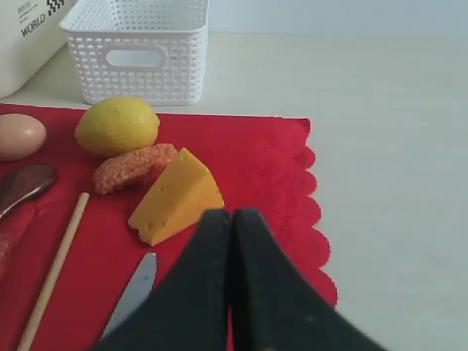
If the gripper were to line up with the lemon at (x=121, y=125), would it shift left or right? Left.
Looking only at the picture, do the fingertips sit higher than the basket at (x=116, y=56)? Nope.
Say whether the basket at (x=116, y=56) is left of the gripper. Yep.
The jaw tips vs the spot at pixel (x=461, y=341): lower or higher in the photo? Higher.
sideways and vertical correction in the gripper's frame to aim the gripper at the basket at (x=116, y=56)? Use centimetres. Left by 11.0 centimetres; down by 5.0 centimetres.
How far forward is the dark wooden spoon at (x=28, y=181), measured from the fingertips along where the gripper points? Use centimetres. Approx. 25.0 centimetres.
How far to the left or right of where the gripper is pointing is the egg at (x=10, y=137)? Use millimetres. Left by 184 millimetres.
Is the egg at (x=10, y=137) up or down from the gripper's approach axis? Down.
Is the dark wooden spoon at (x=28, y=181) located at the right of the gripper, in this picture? Nope.
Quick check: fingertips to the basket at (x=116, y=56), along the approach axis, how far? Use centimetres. Approx. 38.3 centimetres.
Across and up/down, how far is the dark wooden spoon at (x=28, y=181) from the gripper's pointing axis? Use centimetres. Left by 15.9 centimetres; down by 12.0 centimetres.
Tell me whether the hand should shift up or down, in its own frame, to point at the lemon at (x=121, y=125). Down.
